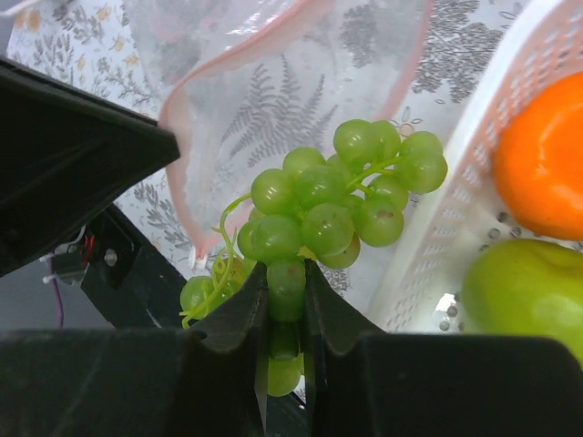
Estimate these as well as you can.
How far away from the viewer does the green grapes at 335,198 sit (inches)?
It's roughly 5.1 in from the lens.
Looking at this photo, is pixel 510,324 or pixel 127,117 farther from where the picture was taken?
Looks like pixel 510,324.
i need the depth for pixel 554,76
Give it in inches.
That's 7.9 in.
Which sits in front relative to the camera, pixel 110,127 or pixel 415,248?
Pixel 110,127, by the look of it.
